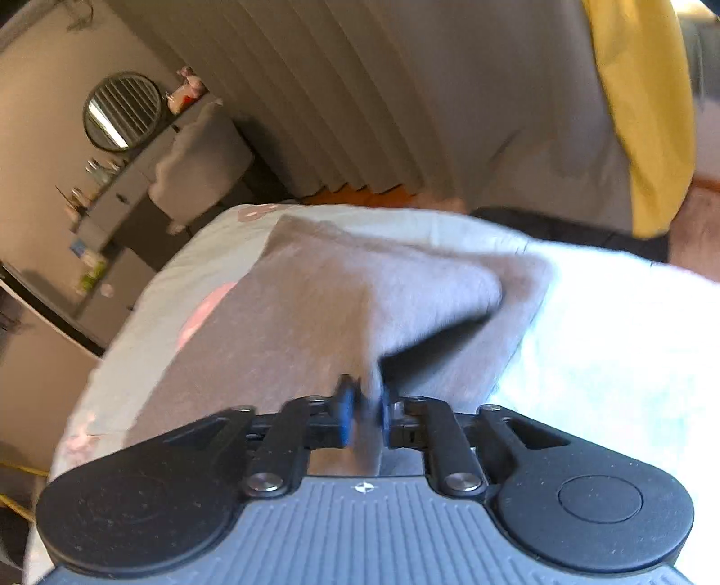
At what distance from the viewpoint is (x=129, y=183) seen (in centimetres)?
107.4

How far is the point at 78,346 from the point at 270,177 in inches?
48.91

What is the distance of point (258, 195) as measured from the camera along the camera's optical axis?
1502 mm

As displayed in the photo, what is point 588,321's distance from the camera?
5.79 inches

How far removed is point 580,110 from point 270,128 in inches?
46.63

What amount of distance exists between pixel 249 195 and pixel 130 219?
1.890ft

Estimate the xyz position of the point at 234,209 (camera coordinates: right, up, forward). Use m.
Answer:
(-0.226, 0.171, 0.539)

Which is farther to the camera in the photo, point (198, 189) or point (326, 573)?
point (198, 189)

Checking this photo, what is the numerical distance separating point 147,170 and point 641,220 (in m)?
1.62

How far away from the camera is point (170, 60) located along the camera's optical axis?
1.16 meters

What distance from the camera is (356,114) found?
0.93m

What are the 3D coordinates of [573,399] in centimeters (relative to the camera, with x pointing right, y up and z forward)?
(9.7, -4.2, 13.1)

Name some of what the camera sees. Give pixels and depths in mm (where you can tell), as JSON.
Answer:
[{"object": "grey fabric pants", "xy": [342, 297]}, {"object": "pale blue bedsheet", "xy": [607, 342], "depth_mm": 135}]

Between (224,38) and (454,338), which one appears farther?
(224,38)

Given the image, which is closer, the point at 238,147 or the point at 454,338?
the point at 454,338

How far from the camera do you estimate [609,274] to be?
0.510ft

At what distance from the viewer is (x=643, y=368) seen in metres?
0.12

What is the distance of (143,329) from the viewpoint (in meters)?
0.42
